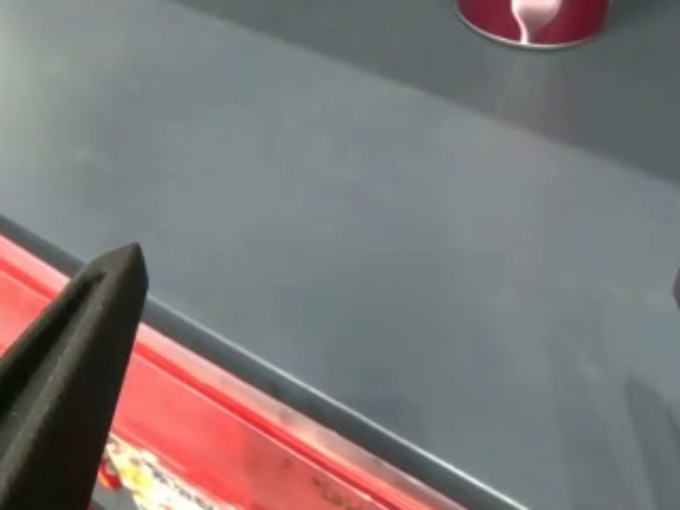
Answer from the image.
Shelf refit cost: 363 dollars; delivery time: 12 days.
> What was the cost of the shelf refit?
The shelf refit cost 363 dollars.
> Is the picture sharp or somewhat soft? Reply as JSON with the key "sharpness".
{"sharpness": "somewhat soft"}
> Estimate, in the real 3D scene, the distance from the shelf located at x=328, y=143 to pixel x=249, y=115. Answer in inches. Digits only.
1.4
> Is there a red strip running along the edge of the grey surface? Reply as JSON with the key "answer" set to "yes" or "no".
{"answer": "yes"}
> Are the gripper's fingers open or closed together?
Open, spread apart
